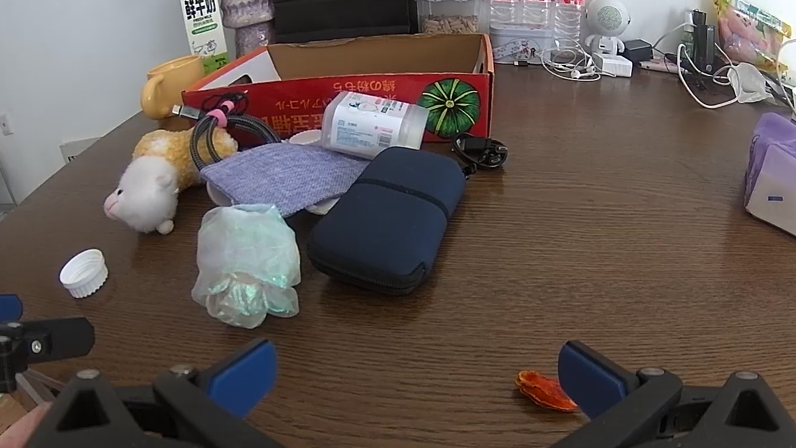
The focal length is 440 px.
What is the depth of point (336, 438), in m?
0.174
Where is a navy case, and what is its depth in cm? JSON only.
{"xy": [380, 237], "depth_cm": 24.4}
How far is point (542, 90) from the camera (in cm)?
55.0
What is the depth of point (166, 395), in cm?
7.2
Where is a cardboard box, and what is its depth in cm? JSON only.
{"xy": [289, 83], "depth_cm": 38.3}
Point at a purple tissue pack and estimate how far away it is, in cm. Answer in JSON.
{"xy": [773, 184], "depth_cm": 26.4}
